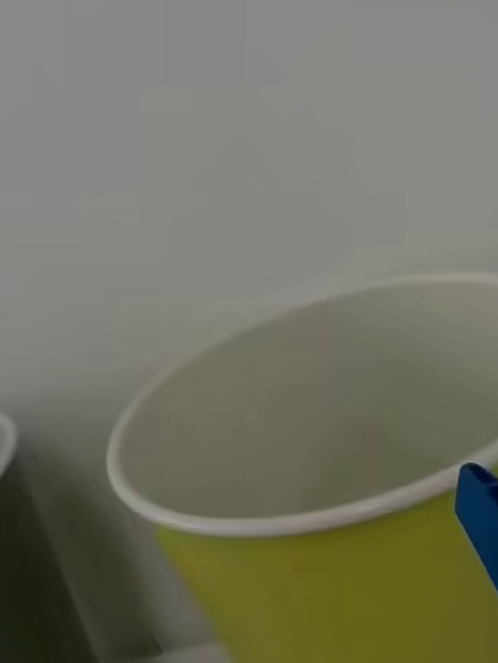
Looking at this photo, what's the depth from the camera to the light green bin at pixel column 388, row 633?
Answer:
22.7 centimeters.
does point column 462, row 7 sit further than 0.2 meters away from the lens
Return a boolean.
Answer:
True
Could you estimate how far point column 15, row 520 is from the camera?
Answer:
33.3 centimeters.
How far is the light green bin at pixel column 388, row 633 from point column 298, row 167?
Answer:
22.6 centimeters.
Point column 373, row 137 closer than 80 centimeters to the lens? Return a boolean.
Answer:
True
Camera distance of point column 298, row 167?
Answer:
34.8 centimeters.
